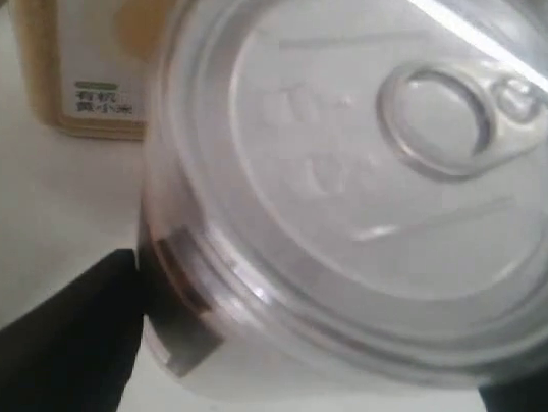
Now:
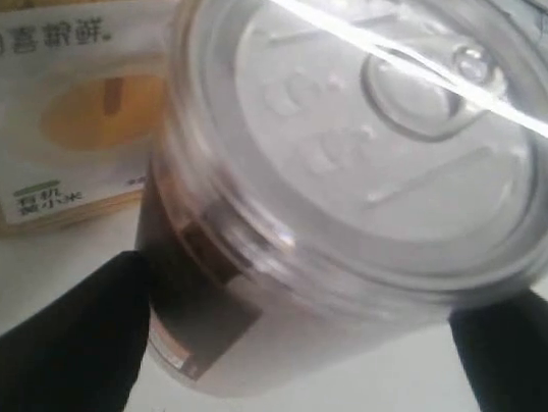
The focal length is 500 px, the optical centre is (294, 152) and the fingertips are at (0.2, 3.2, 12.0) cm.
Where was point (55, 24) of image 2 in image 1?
out of view
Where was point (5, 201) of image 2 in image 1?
[66, 89]
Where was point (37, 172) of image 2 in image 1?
[99, 69]
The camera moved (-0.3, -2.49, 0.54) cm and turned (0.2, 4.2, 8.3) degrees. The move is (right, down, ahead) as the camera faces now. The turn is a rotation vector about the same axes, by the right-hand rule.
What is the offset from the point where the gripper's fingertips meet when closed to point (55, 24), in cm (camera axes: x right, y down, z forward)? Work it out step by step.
Same point in image 1: out of view, so can't triangulate
Depth by eye ≈ 10.4 cm
Right of the camera = (x - centre x) × depth / focal length = (55 - 294) × 10.4 / 500 = -5.0 cm
Down from the camera = (y - centre y) × depth / focal length = (24 - 152) × 10.4 / 500 = -2.7 cm
From the fingertips = (right, down, depth) - fingertips = (-5.0, -2.7, 10.4) - (0.2, 3.2, 12.0) = (-5.2, -5.9, -1.6) cm
Would closing now pinch that exact spot? no
